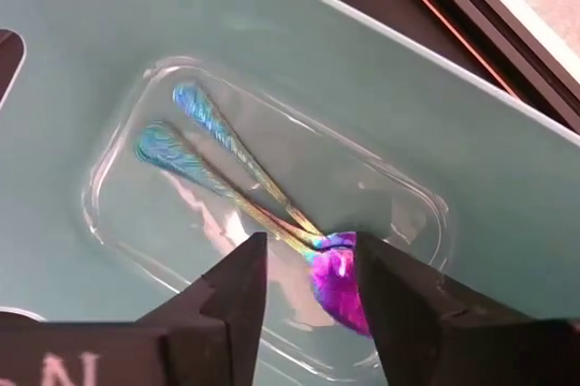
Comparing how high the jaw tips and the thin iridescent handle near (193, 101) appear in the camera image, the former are lower.
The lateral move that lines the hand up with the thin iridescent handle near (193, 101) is 72 mm to the left.
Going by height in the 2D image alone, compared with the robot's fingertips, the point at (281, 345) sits lower.
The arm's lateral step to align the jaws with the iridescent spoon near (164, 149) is 93 mm to the left.
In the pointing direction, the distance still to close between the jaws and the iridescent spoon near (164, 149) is 135 mm.
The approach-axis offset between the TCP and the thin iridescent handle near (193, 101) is 143 mm.
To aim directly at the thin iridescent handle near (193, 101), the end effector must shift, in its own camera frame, up.
